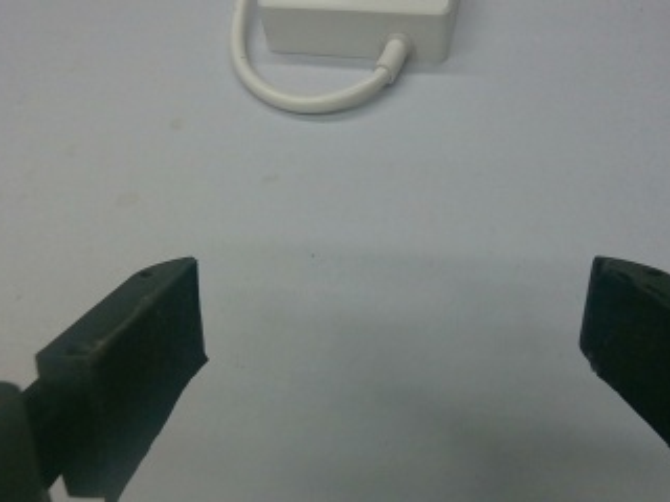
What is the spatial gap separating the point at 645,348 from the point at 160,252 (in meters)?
0.15

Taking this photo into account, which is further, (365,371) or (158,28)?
(158,28)

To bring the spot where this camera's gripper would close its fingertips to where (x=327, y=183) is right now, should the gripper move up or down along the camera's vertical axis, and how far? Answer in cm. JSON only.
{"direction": "up", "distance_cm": 3.3}

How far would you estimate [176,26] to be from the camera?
247 mm

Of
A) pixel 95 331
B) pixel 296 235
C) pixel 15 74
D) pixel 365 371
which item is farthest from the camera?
pixel 15 74

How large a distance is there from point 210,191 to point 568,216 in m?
0.14

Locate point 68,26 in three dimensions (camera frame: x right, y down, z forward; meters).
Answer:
(-0.152, -0.128, 0.262)

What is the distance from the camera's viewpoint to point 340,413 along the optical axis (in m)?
0.13

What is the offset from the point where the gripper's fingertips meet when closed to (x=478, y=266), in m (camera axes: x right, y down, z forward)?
(0.036, -0.001, 0.040)

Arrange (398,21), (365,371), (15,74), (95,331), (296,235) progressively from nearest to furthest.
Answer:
(95,331)
(365,371)
(296,235)
(398,21)
(15,74)

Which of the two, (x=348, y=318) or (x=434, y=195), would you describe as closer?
(x=348, y=318)

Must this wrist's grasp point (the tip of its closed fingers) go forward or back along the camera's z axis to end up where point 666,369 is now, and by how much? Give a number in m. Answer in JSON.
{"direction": "back", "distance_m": 0.039}

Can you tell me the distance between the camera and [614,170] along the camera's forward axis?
0.17 meters

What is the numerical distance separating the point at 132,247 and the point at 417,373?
11.4 cm

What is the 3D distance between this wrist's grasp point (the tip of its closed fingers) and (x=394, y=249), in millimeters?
49

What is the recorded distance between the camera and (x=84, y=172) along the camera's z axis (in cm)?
19.8

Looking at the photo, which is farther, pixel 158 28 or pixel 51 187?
pixel 158 28

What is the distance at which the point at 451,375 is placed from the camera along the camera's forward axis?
0.14 m

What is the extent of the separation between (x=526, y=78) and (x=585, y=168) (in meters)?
0.05

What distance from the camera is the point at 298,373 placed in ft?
0.46

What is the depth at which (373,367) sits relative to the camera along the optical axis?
13.9 cm

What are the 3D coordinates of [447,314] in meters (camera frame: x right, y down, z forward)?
(0.036, 0.020, 0.145)

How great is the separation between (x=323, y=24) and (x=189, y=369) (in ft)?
0.56

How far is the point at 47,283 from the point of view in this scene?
170 mm

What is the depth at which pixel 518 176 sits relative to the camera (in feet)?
0.56

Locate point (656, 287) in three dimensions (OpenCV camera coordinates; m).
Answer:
(0.055, 0.006, 0.076)

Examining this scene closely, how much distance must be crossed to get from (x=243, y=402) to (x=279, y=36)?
166mm
